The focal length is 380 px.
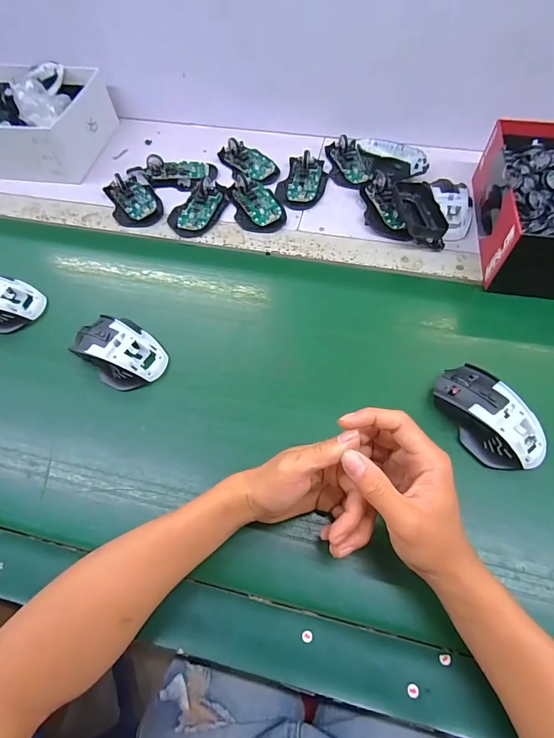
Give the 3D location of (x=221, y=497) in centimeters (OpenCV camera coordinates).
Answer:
(-4.5, 10.3, 30.4)

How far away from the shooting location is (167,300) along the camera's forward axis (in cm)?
48.3

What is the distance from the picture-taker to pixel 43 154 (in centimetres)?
59.0

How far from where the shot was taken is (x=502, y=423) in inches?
14.09

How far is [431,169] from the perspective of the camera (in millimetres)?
597

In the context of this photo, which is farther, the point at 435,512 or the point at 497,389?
the point at 497,389

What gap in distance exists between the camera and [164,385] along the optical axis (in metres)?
0.432

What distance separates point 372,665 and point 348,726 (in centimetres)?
18.5

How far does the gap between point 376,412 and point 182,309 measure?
0.297 m

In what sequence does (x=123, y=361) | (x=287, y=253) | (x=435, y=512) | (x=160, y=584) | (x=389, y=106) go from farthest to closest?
(x=389, y=106)
(x=287, y=253)
(x=123, y=361)
(x=160, y=584)
(x=435, y=512)

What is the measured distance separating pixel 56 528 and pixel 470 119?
989mm

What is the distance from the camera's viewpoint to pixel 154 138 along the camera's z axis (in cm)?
67.9

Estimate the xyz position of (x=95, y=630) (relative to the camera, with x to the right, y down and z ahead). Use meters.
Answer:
(-0.131, 0.189, 0.272)

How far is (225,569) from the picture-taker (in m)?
0.329

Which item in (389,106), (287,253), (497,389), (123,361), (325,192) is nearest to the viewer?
(497,389)

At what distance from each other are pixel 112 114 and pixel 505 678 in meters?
0.910

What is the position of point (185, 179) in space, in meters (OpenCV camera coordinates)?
(-0.147, -0.305, 0.605)

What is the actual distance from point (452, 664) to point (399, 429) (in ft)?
0.640

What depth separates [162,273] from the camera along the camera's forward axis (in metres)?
0.518

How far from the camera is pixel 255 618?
0.323 metres

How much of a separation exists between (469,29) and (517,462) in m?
0.809

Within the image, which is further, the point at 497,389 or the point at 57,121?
the point at 57,121

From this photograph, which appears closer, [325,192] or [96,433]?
[96,433]
